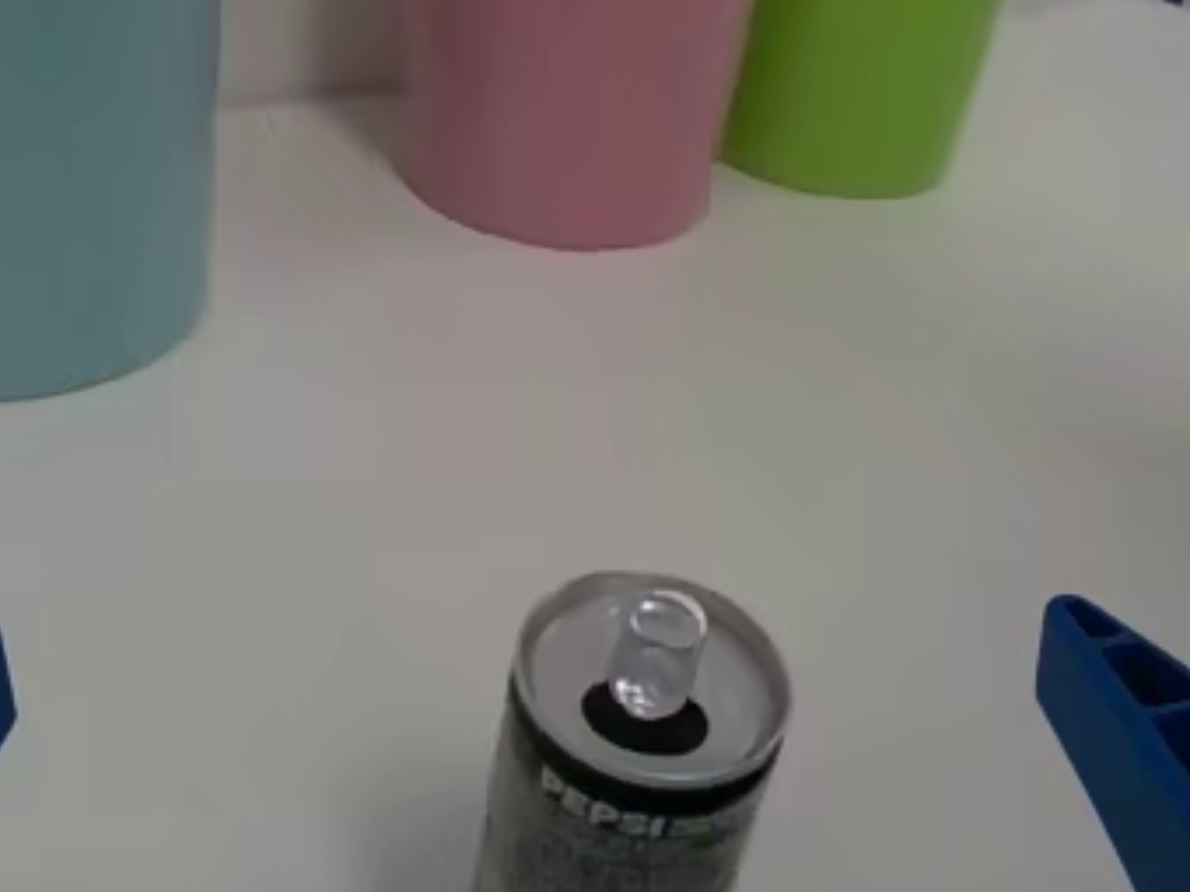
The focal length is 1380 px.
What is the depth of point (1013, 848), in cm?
35.2
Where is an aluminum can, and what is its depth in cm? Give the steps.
Position in the image: (621, 830)
Edges: (486, 807), (741, 870)
Apparent span = sqrt((741 - 486)^2 + (870 - 807)^2) = 263 px
Physical span ≈ 4.9 cm
Distance from the camera = focal length * physical span / apparent span = 1380 * 4.9 / 263 = 25.7 cm
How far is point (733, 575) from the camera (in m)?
0.43
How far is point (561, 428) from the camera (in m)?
0.49
